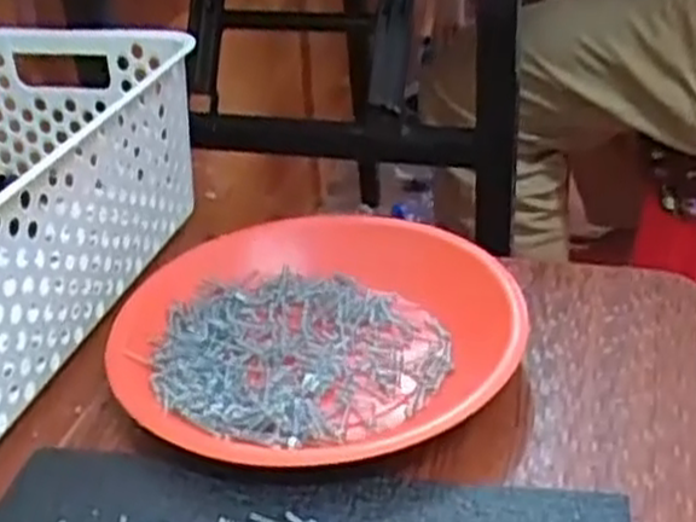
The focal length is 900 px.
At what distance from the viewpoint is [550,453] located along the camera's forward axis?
38.9 cm

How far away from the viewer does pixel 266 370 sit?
0.430m

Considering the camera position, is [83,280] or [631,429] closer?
[631,429]

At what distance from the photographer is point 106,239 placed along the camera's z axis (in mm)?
465

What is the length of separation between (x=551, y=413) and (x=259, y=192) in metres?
1.136

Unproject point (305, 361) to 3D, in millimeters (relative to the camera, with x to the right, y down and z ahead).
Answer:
(-21, 49, 433)

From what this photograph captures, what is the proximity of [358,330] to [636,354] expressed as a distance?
0.138m

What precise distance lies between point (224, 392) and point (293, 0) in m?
0.994

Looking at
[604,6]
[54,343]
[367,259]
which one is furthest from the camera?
[604,6]

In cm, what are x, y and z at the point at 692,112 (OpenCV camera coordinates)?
(27.8, -11.9, 72.3)

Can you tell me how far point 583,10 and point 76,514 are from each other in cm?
65.3

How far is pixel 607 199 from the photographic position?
958 mm

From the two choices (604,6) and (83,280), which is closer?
(83,280)

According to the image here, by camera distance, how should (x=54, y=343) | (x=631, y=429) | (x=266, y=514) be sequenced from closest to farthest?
(x=266, y=514), (x=631, y=429), (x=54, y=343)

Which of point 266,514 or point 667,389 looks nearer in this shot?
point 266,514

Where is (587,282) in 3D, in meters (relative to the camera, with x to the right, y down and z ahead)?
(0.130, 0.011, 0.487)

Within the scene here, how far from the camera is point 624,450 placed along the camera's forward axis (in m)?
0.388

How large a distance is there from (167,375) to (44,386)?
0.067 m

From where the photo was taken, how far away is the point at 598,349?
449 millimetres

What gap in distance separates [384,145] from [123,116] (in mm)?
286

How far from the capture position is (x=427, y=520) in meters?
0.346

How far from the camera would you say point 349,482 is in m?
0.363

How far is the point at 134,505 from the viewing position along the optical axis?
0.361 m
